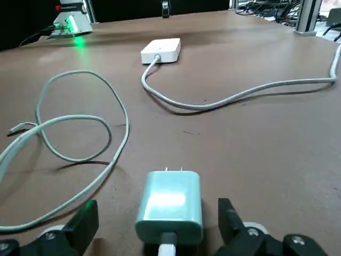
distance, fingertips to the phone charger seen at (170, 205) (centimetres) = 3
